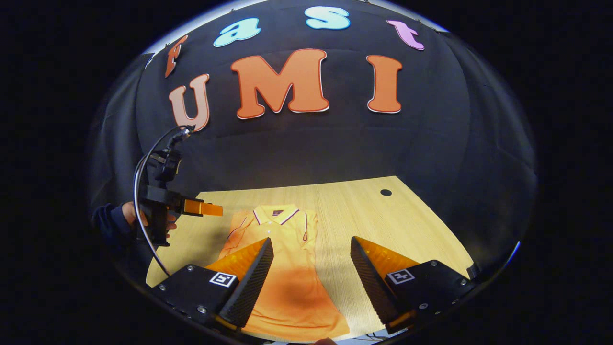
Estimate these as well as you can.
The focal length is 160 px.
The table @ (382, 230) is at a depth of 0.42 m.
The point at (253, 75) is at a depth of 0.42 m.
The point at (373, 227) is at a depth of 0.44 m.
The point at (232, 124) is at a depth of 0.53 m.
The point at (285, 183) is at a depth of 0.72 m.
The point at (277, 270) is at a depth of 0.32 m.
